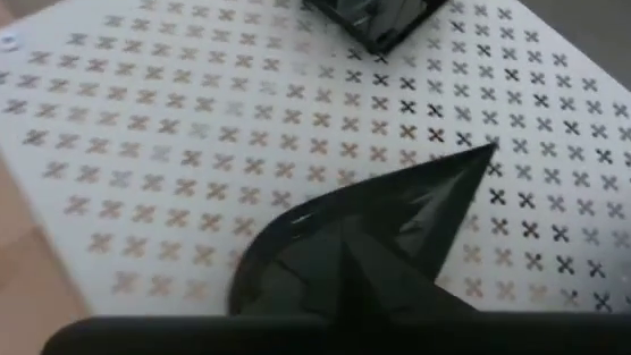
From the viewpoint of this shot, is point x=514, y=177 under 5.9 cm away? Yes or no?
No
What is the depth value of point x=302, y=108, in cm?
14.5
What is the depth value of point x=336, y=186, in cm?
13.5
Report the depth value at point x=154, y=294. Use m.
0.117
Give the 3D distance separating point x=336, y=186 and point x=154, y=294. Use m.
0.071
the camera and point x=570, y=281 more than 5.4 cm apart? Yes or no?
Yes
